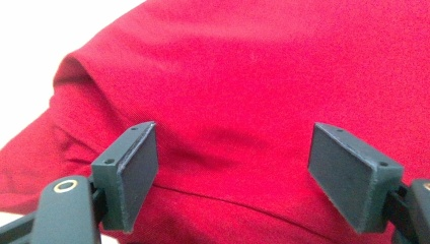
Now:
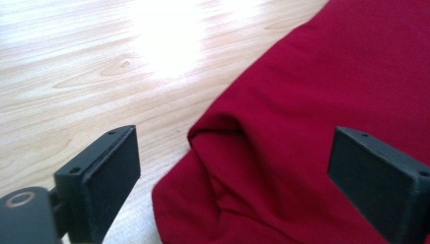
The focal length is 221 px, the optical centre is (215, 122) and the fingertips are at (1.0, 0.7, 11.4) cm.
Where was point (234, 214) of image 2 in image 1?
[80, 163]
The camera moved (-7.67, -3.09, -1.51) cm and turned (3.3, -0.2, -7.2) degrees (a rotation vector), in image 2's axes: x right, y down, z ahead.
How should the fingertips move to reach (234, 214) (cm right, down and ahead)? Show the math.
Match in image 1: (80, 163)
Lens distortion: small
With the camera's turn undone = (80, 163) rotated by (-3.3, 0.2, 7.2) degrees = (75, 159)
Parallax in x = 75 - 234 = -159 px
Pixels from centre = 75 - 215 = -140 px
Depth = (focal length · move right - pixels from centre · move ahead) / parallax = (221 · (-7.67) - (-140) · (-1.51)) / (-159) = (-1695.07 - 211.4) / (-159) = -1906.47 / (-159) = 12.0 cm
Right of the camera = (x - centre x) · depth / focal length = (234 - 215) · 12.0 / 221 = 1.0 cm
Down from the camera = (y - centre y) · depth / focal length = (214 - 122) · 12.0 / 221 = 5.0 cm
From the fingertips = (right, down, depth) - fingertips = (1.0, 5.0, 12.0) - (1.0, 0.7, 11.4) = (0.0, 4.3, 0.6) cm
Between the fingers? no
